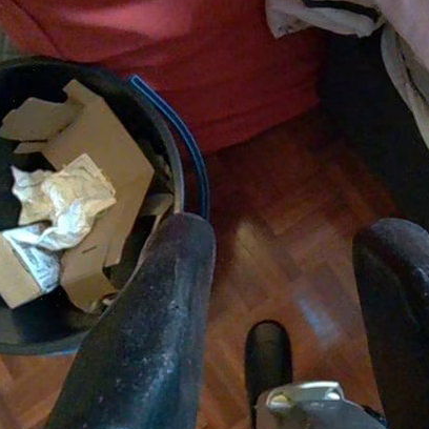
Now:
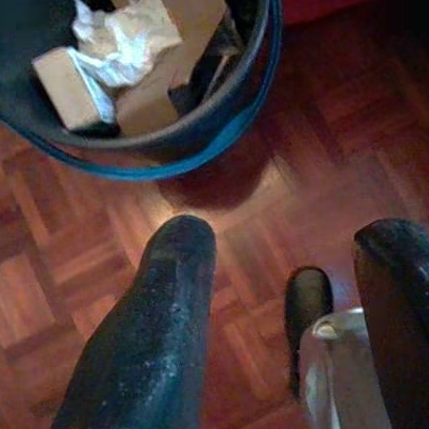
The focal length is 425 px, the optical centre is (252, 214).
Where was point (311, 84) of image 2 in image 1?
[256, 198]
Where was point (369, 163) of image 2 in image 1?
[320, 269]
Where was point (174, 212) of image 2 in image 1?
hidden
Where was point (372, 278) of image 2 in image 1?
on the gripper
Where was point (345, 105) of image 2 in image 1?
[290, 216]
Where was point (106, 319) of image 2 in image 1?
on the gripper
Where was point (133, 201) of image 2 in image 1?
hidden
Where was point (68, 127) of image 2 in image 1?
[12, 307]
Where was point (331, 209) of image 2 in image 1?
[289, 320]
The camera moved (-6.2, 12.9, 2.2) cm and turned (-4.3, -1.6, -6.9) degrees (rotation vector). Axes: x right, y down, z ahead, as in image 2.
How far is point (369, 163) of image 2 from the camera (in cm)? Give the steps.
In image 1: (320, 269)
Lens distortion: small
Corrected for the turn = (320, 269) rotated by (4.3, 1.6, 6.9) degrees = (326, 246)
Parallax in y = 246 - 163 = 83 px
Pixels from centre = 246 - 214 = 32 px
Depth = (focal length * move down - pixels from centre * move ahead) / parallax = (425 * 12.9 - 32 * 2.2) / 83 = (5482.5 - 70.4) / 83 = 5412.1 / 83 = 65.2 cm
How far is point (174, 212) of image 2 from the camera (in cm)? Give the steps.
In image 1: hidden, so can't triangulate
Depth by eye ~ 64.9 cm
